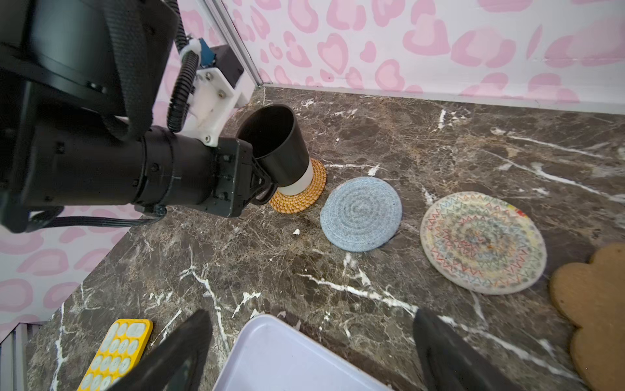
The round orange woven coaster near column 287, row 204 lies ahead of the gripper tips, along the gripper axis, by 242 millimeters.
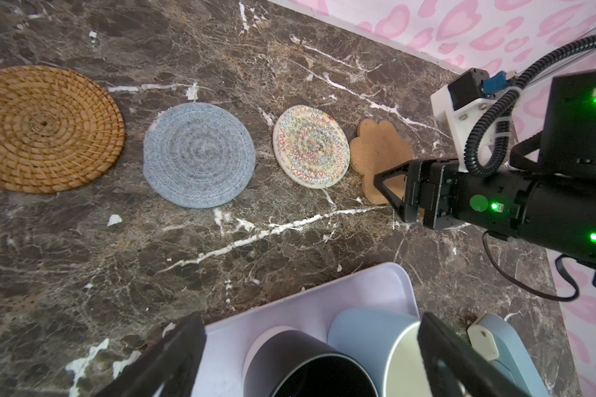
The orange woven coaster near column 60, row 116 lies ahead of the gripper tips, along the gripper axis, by 141 millimeters.
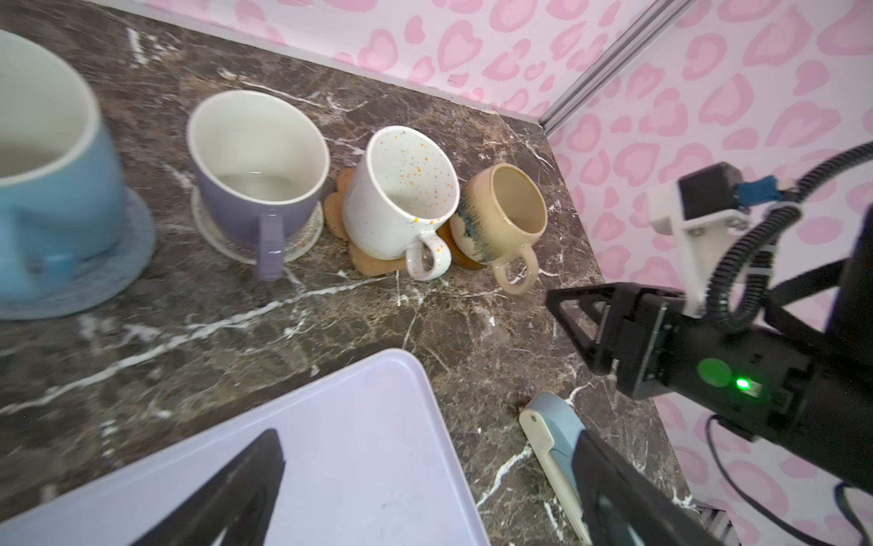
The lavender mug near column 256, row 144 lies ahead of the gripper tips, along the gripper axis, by 213 millimeters.
